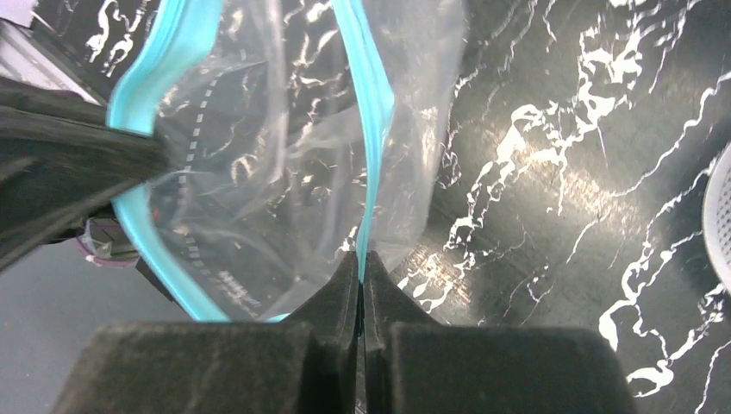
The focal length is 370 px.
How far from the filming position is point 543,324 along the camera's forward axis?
304 mm

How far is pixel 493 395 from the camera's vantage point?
0.031 meters

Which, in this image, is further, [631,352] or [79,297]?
[79,297]

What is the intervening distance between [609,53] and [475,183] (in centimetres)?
14.0

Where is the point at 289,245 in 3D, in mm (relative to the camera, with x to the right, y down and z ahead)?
(-76, 34, 372)

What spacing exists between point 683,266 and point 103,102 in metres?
0.599

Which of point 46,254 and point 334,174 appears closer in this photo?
point 334,174

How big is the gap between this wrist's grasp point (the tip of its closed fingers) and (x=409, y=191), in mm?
191

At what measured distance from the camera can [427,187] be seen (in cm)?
32.8

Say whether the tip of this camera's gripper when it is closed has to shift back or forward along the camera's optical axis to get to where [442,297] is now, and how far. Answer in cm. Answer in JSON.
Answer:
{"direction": "forward", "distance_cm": 17.8}

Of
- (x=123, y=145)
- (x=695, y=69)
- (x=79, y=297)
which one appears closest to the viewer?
(x=123, y=145)

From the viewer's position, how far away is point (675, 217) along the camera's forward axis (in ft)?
0.901

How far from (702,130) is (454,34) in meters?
0.198

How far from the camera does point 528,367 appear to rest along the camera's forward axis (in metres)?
0.032

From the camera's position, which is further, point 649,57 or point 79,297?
point 79,297

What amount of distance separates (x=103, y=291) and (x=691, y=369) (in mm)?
585

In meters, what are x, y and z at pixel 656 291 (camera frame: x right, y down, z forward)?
(0.220, 0.061, 0.280)

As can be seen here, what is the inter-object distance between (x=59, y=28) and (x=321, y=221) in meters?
0.420

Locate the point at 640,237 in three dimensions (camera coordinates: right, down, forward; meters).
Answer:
(0.209, 0.020, 0.282)

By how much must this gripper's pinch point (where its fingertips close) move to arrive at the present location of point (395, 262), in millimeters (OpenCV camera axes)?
(28, 28, 189)

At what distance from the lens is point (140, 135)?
0.408 feet

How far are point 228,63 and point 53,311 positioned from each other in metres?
0.391

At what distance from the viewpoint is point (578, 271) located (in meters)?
0.295

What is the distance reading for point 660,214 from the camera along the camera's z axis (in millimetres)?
278

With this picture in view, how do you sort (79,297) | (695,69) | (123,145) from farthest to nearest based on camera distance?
(79,297) → (695,69) → (123,145)

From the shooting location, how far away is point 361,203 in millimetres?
348

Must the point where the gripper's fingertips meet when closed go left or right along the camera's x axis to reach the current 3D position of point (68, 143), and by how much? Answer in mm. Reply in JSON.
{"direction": "left", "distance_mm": 86}
